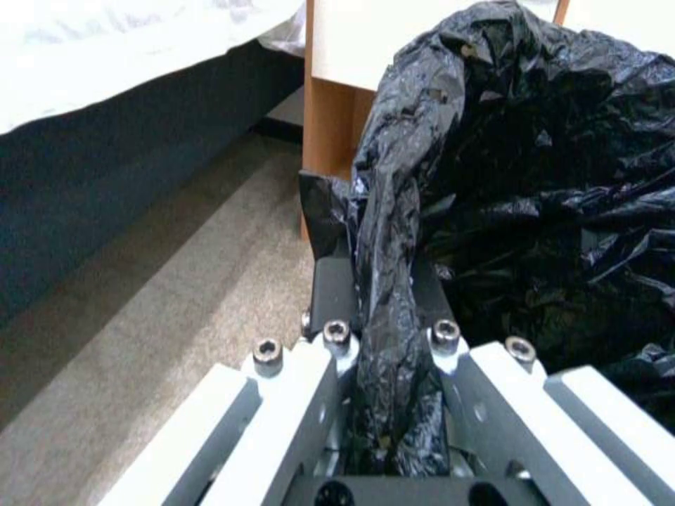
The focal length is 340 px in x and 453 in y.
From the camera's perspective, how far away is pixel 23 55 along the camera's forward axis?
24.1 centimetres

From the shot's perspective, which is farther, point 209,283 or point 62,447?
point 209,283

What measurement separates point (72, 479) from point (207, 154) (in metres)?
0.385

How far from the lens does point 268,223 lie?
815mm

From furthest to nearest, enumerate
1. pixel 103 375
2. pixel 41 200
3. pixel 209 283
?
1. pixel 209 283
2. pixel 103 375
3. pixel 41 200

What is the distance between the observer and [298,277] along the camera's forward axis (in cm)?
70.2

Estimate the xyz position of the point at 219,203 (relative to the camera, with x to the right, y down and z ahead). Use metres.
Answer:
(-0.289, -0.091, 0.850)

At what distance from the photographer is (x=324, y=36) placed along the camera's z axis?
578 mm

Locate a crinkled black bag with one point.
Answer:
[535,175]

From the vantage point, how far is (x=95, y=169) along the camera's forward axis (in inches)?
14.91

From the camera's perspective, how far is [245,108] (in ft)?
2.136

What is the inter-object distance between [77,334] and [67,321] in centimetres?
3.6

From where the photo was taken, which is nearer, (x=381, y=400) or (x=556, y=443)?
(x=556, y=443)

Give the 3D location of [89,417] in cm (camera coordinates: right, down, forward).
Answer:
(-34.6, 17.4, 47.7)

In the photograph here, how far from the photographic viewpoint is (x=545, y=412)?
0.066 metres

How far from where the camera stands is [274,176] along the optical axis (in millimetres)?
963

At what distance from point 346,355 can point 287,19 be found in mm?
536

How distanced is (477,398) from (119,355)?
0.607 m
